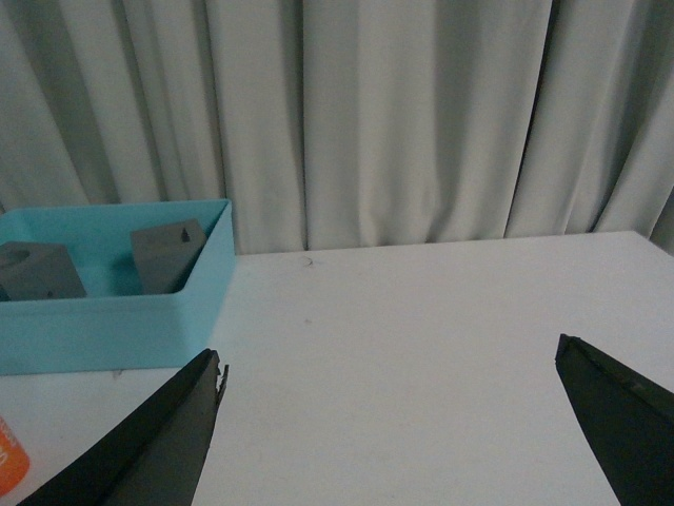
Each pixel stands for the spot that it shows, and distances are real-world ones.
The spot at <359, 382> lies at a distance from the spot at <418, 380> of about 62 millimeters.
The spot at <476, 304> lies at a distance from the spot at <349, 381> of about 212 millimeters.
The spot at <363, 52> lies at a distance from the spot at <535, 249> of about 397 millimeters.
